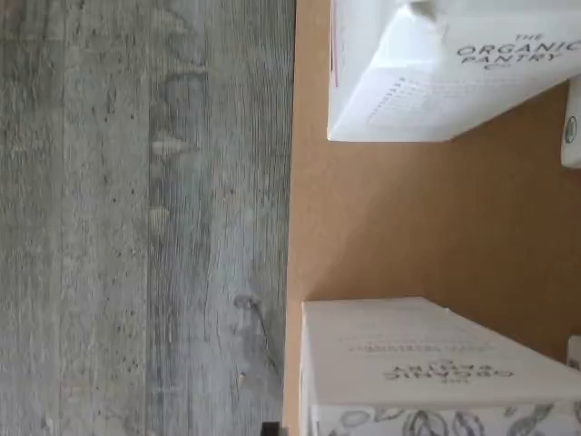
The 3D distance between the spot at x=286, y=139 and the spot at x=339, y=94 comes to 14.1 centimeters.
In this image, the depth of the spot at x=446, y=252 is roughly 29.6 centimeters.
The spot at x=339, y=94 sits 23.0 centimeters from the camera.
Straight-line distance, the spot at x=446, y=252 to the spot at x=247, y=241: 13.5 centimeters.
The camera sees the spot at x=247, y=241 at a depth of 36.7 centimeters.
